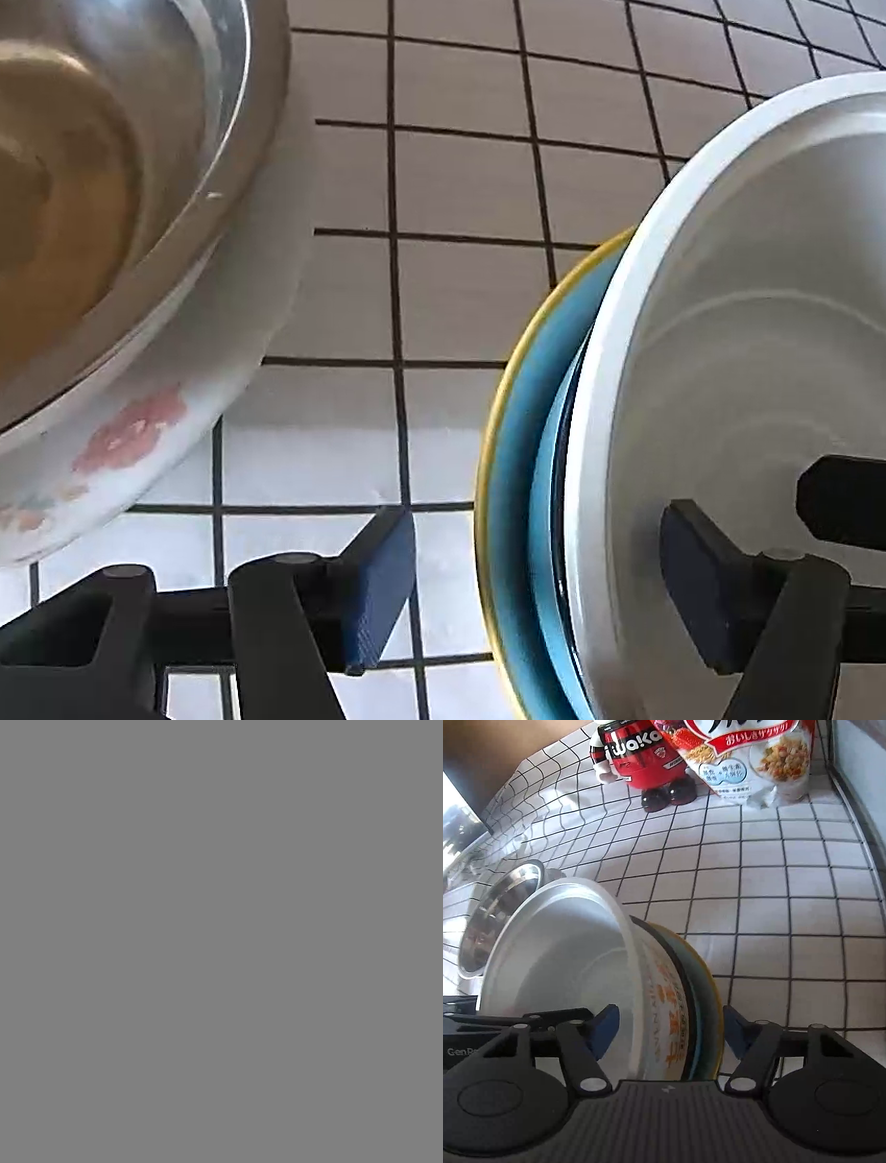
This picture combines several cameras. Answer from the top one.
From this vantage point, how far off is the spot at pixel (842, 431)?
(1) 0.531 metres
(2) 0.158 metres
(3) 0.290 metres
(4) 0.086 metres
(2)
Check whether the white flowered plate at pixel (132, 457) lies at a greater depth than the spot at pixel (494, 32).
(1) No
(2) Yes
(1)
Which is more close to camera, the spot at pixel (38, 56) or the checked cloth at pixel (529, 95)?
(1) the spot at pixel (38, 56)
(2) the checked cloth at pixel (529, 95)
(1)
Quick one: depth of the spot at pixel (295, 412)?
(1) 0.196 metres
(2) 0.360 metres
(1)
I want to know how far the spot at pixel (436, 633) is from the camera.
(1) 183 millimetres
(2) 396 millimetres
(1)
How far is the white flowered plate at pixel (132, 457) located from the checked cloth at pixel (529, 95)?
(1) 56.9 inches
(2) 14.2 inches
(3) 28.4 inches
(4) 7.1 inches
(4)
